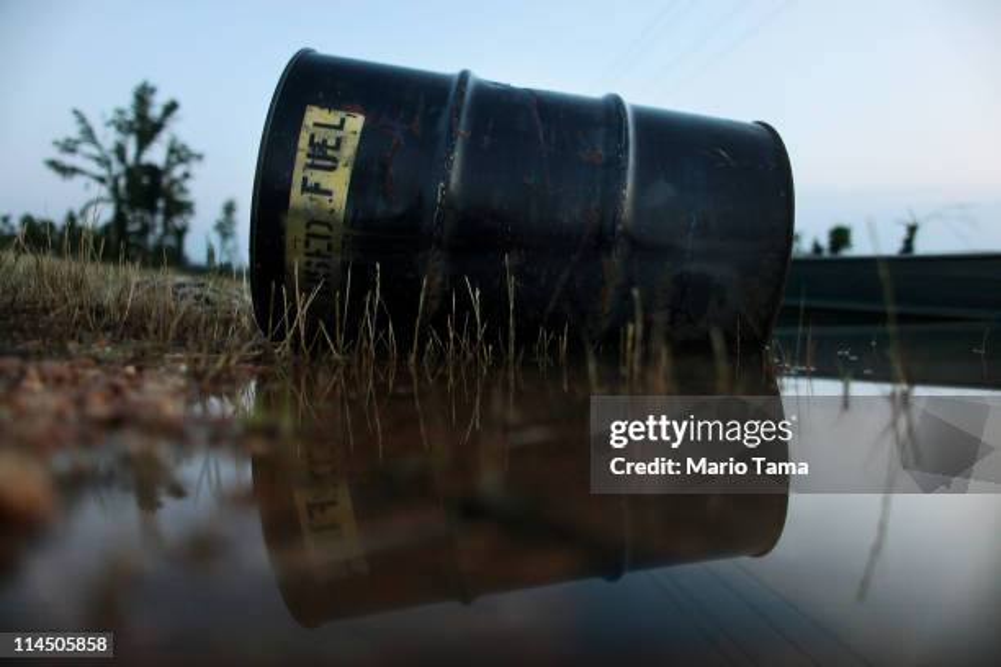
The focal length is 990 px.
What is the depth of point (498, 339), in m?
1.653
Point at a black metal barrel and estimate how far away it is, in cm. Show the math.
Location: (511, 208)
Opposite edges: (255, 183), (790, 237)
Span in the image = √((790 − 255)² + (237 − 183)²) = 538 px
Actual span ≈ 86.5 cm
Depth = focal length × actual span ÷ span in the image = 990 × 86.5 ÷ 538 = 159.2 cm
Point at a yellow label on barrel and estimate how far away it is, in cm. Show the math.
Location: (319, 198)
Opposite edges: (306, 293), (332, 110)
Span in the image = √((332 − 306)² + (293 − 110)²) = 185 px
Actual span ≈ 28.8 cm
Depth = focal length × actual span ÷ span in the image = 990 × 28.8 ÷ 185 = 154.1 cm
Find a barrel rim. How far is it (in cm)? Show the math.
Location: (269, 228)
Opposite edges: (262, 329), (298, 51)
Span in the image = √((298 − 262)² + (329 − 51)²) = 280 px
Actual span ≈ 44.8 cm
Depth = focal length × actual span ÷ span in the image = 990 × 44.8 ÷ 280 = 158.4 cm
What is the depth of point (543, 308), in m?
1.639
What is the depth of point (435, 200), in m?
1.560
